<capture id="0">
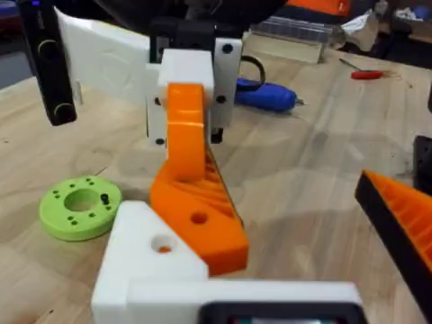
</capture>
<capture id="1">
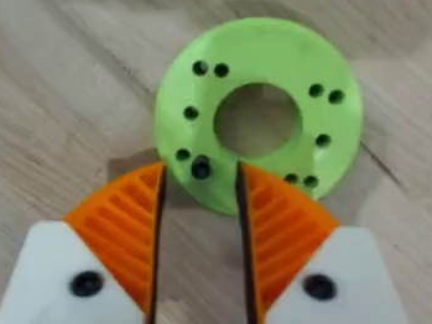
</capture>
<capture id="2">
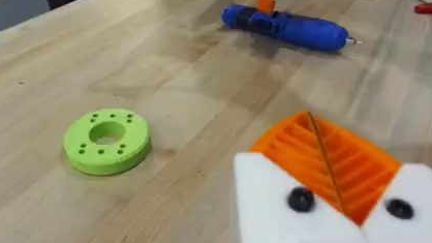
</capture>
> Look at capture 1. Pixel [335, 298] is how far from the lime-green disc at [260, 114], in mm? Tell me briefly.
About 112 millimetres, straight-line.
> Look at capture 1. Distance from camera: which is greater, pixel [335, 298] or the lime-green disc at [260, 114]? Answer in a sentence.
It's the lime-green disc at [260, 114].
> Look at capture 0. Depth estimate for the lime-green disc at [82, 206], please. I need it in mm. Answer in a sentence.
It's roughly 378 millimetres from the lens.
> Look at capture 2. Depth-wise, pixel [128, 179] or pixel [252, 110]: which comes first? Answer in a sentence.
The nearer one is pixel [128, 179].
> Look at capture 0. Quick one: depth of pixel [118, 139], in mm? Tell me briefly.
Roughly 503 millimetres.
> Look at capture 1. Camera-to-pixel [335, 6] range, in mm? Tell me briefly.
Somewhere near 205 millimetres.
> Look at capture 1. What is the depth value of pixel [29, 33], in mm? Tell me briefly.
Close to 208 millimetres.
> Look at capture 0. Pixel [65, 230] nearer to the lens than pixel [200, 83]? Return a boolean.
False
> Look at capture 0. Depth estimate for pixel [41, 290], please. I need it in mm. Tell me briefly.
Around 297 millimetres.
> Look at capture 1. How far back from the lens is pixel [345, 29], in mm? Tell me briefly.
208 millimetres or so.
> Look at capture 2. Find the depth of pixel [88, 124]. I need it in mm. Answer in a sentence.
It's about 410 millimetres away.
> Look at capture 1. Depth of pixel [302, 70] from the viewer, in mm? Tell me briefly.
Somewhere near 206 millimetres.
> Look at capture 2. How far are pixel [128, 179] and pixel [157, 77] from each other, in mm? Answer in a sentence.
That's roughly 189 millimetres.
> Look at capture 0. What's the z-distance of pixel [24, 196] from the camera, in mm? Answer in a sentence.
I'd estimate 390 millimetres.
